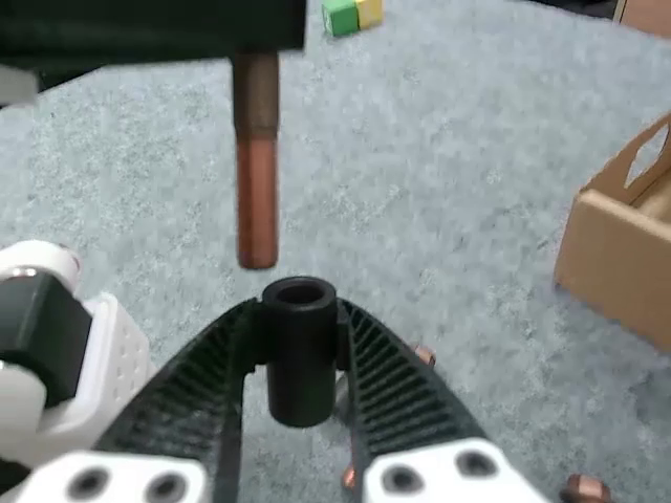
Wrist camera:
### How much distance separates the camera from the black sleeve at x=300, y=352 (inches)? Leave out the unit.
4.9

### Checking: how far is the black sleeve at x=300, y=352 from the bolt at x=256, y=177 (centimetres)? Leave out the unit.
4.7

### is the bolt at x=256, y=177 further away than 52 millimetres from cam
Yep

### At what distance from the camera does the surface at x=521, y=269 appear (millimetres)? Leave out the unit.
260

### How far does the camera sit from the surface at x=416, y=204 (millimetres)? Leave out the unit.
309

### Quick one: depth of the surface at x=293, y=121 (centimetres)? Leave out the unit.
41.2

